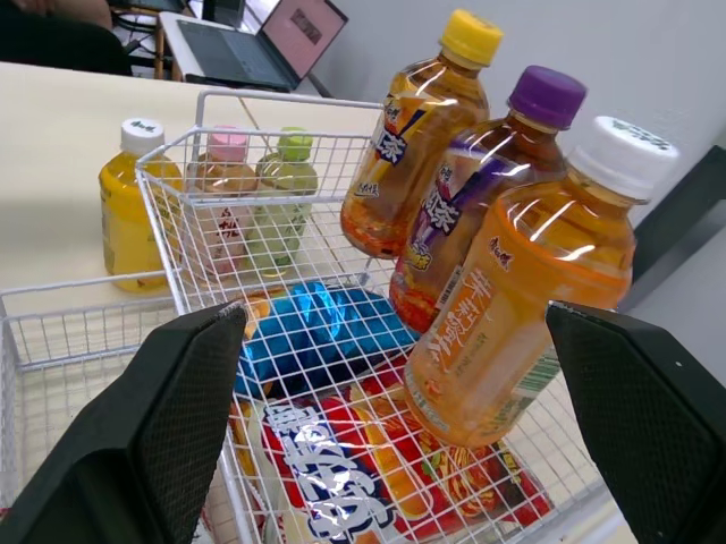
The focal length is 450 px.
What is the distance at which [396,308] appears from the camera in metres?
0.31

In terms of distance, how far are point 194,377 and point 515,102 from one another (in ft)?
0.67

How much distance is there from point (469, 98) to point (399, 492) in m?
0.26

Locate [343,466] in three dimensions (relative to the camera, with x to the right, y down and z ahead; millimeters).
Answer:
(-15, 134, 302)

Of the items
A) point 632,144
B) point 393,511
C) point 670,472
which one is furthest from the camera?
point 393,511

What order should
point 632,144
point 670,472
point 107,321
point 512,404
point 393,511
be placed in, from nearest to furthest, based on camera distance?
point 670,472 < point 632,144 < point 512,404 < point 393,511 < point 107,321

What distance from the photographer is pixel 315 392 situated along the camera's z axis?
0.34 metres

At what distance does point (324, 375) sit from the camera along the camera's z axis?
351mm

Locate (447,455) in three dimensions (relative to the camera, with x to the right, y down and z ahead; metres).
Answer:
(0.061, 0.138, 0.329)

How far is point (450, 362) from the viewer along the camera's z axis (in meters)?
0.22

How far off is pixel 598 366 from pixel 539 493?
1.018ft

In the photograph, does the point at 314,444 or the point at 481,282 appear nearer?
the point at 481,282

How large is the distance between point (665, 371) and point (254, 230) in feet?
1.33

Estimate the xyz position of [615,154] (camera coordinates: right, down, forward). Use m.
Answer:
(0.086, -0.040, 0.153)

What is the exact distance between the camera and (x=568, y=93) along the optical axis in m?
0.20

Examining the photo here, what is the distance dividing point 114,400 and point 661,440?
79 millimetres

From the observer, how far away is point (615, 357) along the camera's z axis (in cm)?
7.7

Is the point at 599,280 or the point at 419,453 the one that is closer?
the point at 599,280

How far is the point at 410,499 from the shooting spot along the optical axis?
0.994 ft

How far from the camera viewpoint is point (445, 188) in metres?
0.24

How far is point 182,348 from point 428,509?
0.29 m

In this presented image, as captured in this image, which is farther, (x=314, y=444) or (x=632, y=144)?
(x=314, y=444)

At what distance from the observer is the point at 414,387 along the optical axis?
0.27 m
